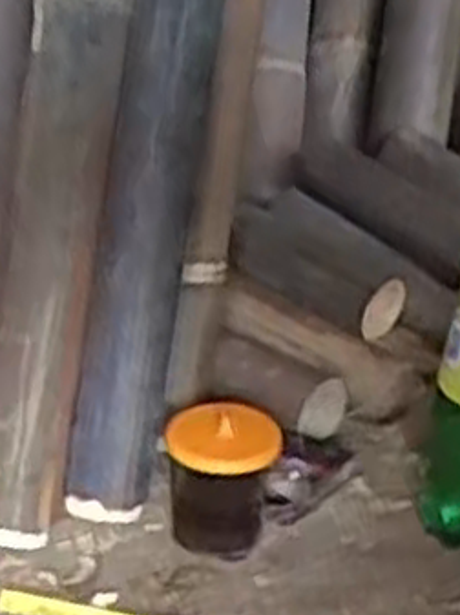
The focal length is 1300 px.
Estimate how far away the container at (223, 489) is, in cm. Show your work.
Edge pixels: (225, 400), (225, 558)
Physical size ≈ 11.2 cm
Apparent size = 558 - 400 = 158 px
Distance from the camera = focal length × physical size / apparent size = 1300 × 11.2 / 158 = 92.2 cm
